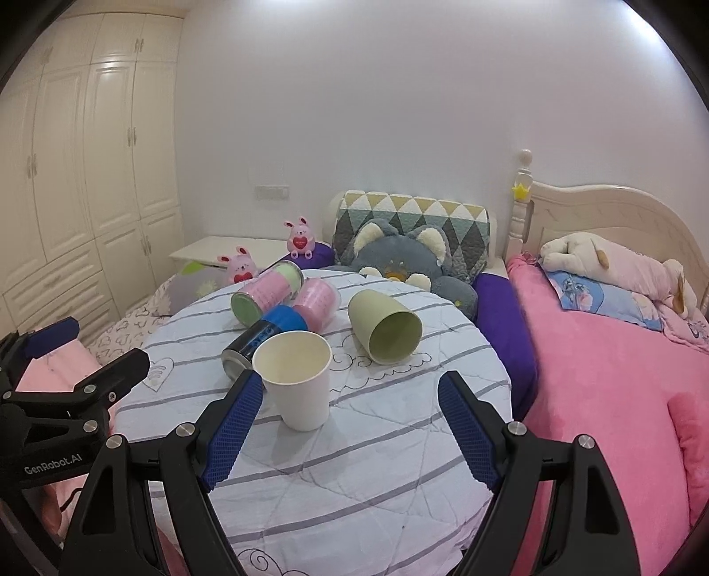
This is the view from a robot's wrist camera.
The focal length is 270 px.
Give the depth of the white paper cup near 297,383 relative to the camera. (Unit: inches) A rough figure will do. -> ~8 in
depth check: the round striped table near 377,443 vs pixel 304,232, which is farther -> pixel 304,232
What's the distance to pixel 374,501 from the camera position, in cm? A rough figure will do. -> ~19 cm
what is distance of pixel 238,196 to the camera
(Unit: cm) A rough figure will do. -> ~154 cm
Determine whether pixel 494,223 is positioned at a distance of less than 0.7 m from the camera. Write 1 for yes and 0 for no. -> 0
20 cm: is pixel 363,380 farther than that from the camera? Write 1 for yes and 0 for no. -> 1
